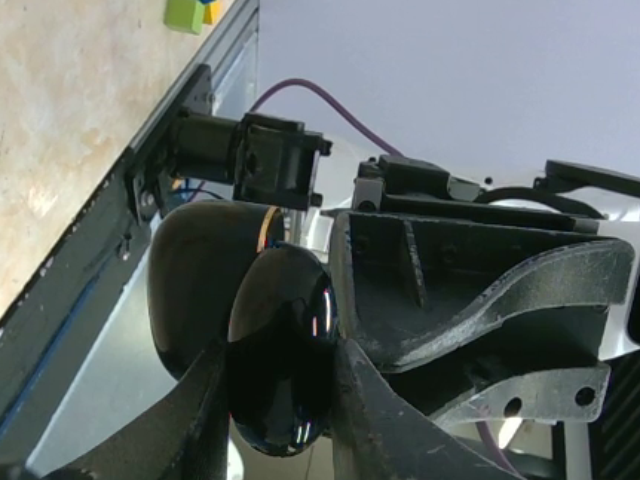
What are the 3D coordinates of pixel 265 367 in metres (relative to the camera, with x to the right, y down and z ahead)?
(-0.011, 0.025, 0.126)

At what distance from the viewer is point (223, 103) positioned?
0.767 meters

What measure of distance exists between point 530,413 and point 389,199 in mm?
88

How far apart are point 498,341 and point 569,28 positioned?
2.234 ft

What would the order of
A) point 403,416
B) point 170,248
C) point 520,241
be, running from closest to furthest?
point 403,416 < point 170,248 < point 520,241

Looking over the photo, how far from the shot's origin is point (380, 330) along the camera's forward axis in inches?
6.47

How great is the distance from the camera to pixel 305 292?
126mm

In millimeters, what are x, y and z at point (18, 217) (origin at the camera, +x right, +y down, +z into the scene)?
(-185, -14, 383)

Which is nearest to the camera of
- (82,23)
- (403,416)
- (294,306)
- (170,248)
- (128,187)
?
(403,416)

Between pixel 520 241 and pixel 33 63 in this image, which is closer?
pixel 520 241

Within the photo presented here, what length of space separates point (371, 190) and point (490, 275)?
0.050 m

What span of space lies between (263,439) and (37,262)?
13.29 inches

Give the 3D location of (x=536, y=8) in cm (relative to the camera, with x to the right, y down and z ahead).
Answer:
(25.2, -27.0, 77.8)

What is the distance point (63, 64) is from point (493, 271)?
309 millimetres

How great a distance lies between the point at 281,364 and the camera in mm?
126

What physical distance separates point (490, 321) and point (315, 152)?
39.5cm

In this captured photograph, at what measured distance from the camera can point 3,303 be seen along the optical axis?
1.268 ft

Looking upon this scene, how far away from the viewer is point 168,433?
0.292 feet

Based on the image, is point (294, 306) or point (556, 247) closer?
point (294, 306)

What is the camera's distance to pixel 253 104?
0.923 m

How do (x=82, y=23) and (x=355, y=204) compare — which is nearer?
(x=355, y=204)

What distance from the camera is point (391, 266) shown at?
0.205 metres

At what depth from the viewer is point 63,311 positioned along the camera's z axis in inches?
18.24
